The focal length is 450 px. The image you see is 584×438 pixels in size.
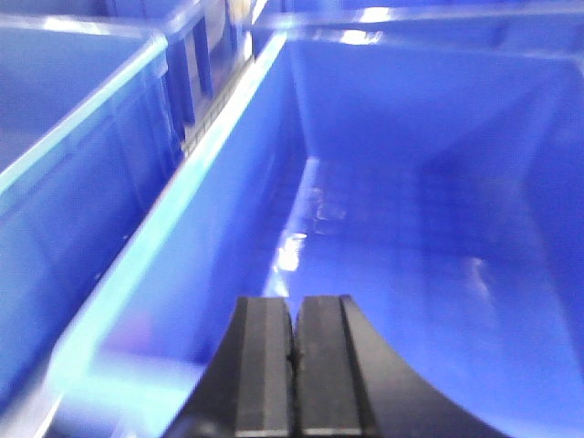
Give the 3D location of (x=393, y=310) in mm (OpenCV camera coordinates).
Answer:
(97, 101, 431)

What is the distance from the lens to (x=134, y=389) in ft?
0.643

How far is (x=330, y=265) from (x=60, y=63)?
43.3 centimetres

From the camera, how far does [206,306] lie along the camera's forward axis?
14.42 inches

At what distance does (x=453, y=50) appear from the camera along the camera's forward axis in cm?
52.0

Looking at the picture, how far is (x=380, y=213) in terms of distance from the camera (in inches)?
21.49

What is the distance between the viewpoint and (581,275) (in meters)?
0.417

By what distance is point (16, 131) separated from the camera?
66.5 cm

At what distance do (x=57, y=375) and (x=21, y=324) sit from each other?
7.27 inches

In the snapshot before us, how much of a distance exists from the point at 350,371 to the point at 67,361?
0.174 metres

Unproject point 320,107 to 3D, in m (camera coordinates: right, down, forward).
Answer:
(0.038, -0.128, 0.591)

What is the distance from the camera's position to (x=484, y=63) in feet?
1.705

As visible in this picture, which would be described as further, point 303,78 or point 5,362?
point 303,78

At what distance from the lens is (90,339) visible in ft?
0.717

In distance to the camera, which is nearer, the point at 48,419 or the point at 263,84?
the point at 48,419

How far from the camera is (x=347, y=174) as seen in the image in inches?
24.05

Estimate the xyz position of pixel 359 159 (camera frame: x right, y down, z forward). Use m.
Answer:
(0.094, -0.063, 0.621)

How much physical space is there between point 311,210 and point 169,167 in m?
0.192

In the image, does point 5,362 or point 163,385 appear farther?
point 5,362

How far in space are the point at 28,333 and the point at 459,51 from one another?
0.514m

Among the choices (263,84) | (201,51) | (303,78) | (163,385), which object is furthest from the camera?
(201,51)

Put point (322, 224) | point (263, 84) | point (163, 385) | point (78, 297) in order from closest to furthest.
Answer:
point (163, 385)
point (78, 297)
point (263, 84)
point (322, 224)

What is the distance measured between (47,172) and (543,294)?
0.464m
